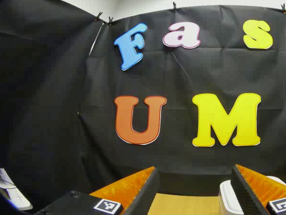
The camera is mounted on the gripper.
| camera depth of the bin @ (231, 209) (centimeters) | 22.8 |
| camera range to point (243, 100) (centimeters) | 57.6 |
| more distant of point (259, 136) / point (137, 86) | point (137, 86) |
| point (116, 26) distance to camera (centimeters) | 88.9 |
